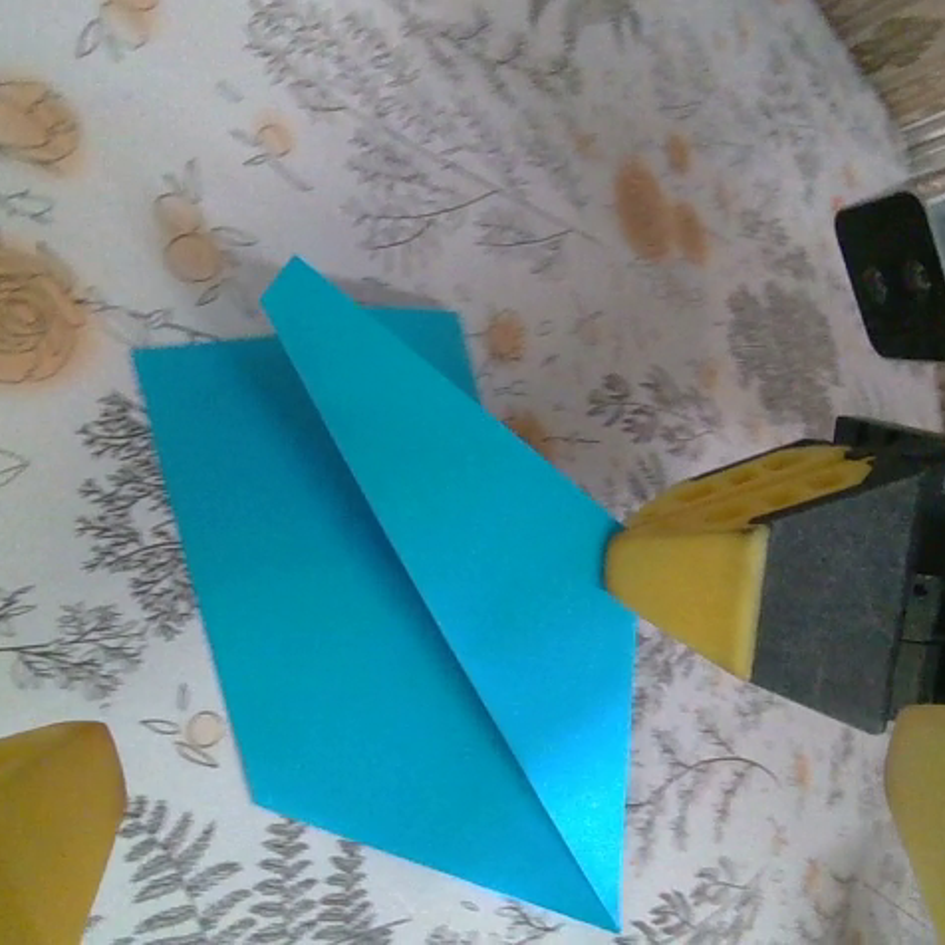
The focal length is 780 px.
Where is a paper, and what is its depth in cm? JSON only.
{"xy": [425, 648], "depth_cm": 19.8}
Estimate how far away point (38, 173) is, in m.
0.151
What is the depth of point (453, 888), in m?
0.202
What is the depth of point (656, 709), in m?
0.283
